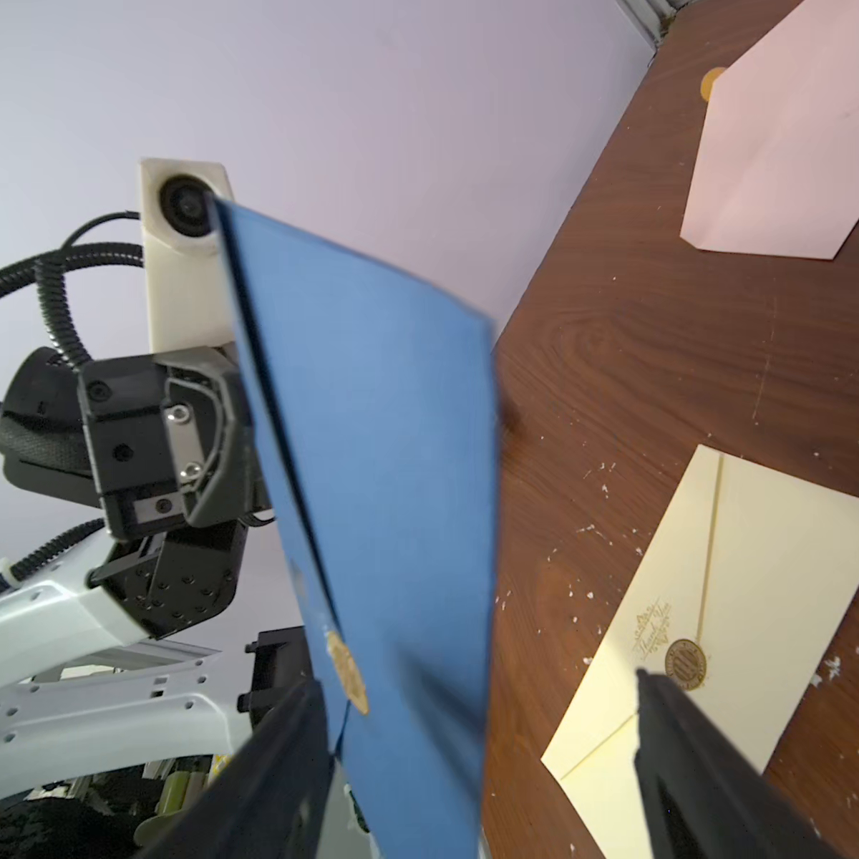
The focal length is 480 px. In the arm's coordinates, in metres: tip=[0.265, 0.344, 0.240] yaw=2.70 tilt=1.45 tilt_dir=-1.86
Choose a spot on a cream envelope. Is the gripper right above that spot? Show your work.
Cream envelope: pixel (761, 547)
Spot straight below the gripper: (465, 701)
Gap right in the image ~ 0.015 m
Gap up in the image ~ 0.142 m
Image right, in the arm's axes = (cos(yaw), sin(yaw)) = (cos(2.70), sin(2.70)) = (-0.904, 0.427)
Image up, in the arm's axes = (-sin(yaw), cos(yaw)) = (-0.427, -0.904)
Move = gap right * image right + gap up * image up = 0.015 * (-0.904, 0.427) + 0.142 * (-0.427, -0.904) = (-0.074, -0.122) m
Goal = tip + move = (0.265, 0.344) + (-0.074, -0.122) = (0.191, 0.222) m
Distance to move = sqrt((-0.074)**2 + (-0.122)**2) = 0.143 m
Lined up (within 0.02 m)? 0.143 >= 0.02, so no
